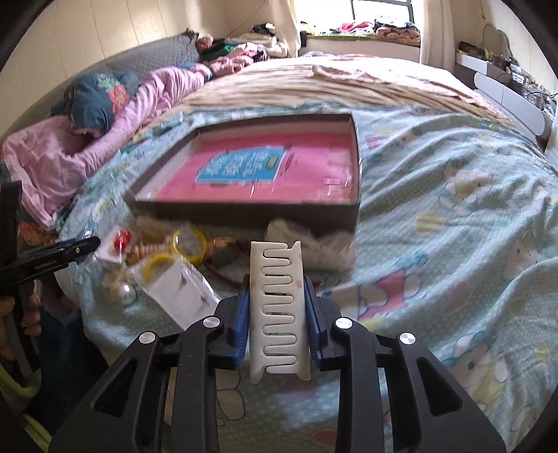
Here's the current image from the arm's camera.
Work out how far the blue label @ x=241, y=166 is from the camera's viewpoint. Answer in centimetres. about 29.2 cm
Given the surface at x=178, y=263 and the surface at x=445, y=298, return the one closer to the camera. the surface at x=445, y=298
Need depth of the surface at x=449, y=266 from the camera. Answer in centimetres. about 13.9 cm
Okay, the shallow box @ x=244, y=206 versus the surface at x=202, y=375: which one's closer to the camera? the surface at x=202, y=375
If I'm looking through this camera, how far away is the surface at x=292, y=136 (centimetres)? about 33.3 cm
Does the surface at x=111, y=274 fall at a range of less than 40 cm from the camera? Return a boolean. true
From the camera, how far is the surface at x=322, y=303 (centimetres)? about 9.3 cm
